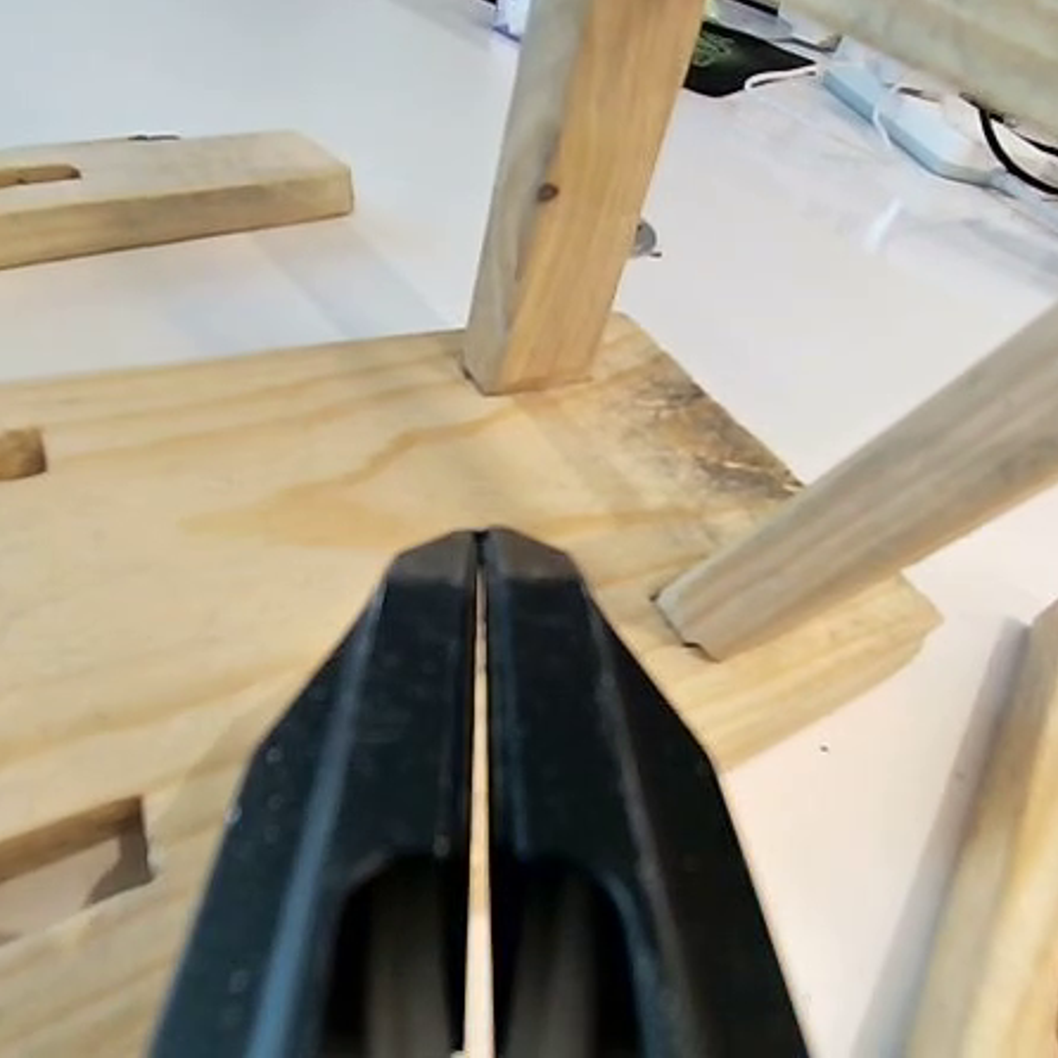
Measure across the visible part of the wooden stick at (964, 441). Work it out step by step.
Real size: about 1.8 cm
Edges: (933, 399), (1011, 503)
Size in the image = sqrt((1011 - 933)^2 + (503 - 399)^2) = 130 px
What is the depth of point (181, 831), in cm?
10.7
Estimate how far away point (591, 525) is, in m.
0.169
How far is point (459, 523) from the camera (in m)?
0.162
